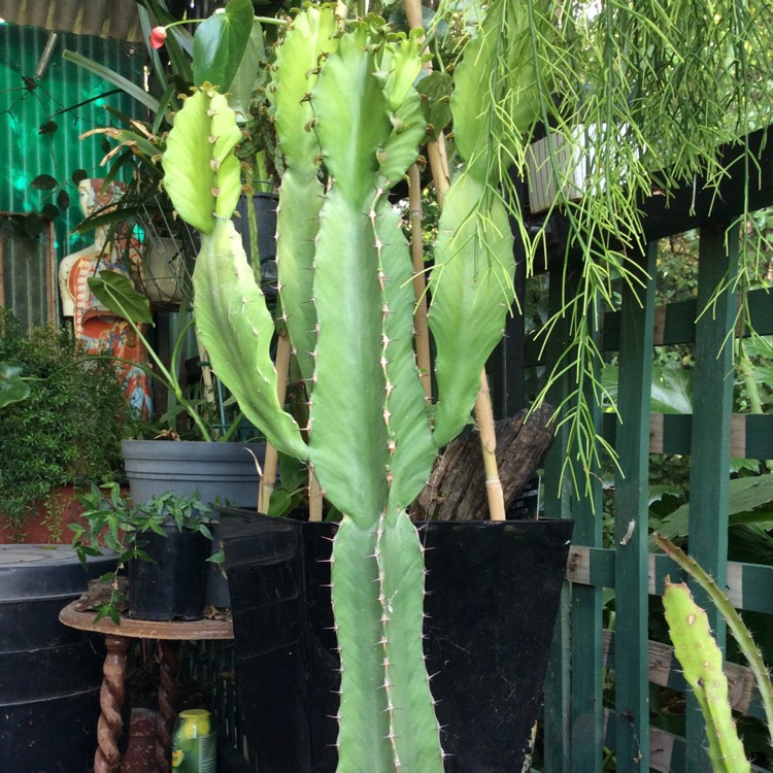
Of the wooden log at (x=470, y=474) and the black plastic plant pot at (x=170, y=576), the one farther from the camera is the black plastic plant pot.
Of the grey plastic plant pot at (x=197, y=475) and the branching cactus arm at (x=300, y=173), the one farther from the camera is the grey plastic plant pot.
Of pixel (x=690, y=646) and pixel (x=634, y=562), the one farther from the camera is pixel (x=634, y=562).
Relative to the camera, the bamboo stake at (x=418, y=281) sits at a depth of 1.57 meters.
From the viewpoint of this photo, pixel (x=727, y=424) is 1.66 meters away.
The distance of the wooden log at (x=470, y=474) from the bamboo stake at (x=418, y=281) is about 0.25 meters.
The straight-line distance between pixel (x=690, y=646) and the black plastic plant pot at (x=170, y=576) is 0.79 meters.
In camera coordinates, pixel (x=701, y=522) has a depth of 1.69 meters.
